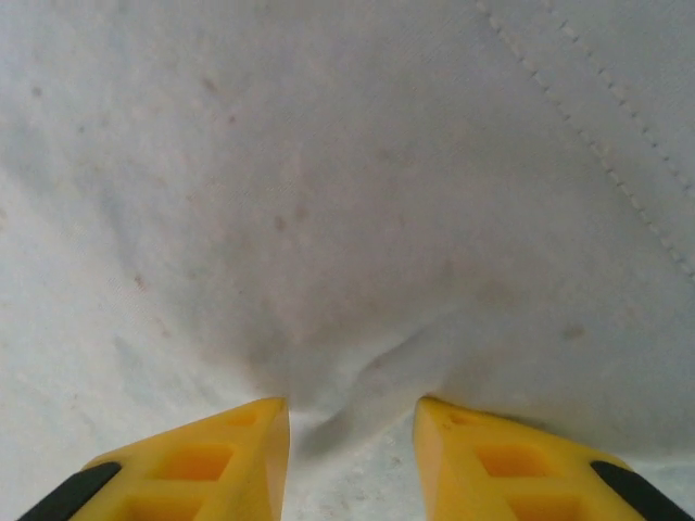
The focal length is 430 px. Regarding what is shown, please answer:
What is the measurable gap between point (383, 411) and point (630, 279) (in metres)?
0.06

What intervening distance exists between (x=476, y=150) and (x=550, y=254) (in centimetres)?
2.2

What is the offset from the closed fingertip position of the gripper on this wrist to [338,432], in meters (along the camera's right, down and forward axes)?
(-0.004, 0.007, 0.008)

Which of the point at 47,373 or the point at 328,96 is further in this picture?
the point at 47,373

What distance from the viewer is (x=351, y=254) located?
0.08m

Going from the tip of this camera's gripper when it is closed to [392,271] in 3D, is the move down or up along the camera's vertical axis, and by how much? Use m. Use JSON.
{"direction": "up", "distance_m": 0.032}

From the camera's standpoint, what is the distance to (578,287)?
7.4 cm

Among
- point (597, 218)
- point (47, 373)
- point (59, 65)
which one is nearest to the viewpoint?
point (597, 218)

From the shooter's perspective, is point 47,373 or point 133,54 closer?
point 133,54

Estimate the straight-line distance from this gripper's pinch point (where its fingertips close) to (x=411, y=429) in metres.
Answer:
0.01

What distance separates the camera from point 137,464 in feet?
0.21

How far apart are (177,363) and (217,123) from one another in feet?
0.21

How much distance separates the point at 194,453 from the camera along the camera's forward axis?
7.1 centimetres

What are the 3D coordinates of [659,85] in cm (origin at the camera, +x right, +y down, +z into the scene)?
(4.4, -2.5, 6.1)

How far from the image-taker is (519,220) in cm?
7.3

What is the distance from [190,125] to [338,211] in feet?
0.12

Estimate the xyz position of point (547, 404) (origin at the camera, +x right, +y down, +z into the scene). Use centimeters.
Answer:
(3.8, 2.9, 8.3)

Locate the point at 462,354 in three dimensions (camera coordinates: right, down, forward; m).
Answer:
(0.022, 0.019, 0.085)

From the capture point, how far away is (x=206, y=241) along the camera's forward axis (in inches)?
3.69

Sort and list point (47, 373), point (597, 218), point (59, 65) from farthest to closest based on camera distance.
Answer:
1. point (47, 373)
2. point (59, 65)
3. point (597, 218)

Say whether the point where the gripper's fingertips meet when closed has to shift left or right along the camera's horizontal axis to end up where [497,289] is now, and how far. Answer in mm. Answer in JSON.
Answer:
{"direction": "right", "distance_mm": 26}

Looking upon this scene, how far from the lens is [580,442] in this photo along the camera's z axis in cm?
8.3

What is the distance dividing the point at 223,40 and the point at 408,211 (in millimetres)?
46

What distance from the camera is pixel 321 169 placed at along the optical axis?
80 mm

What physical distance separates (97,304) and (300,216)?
66 mm

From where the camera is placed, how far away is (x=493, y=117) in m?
0.07
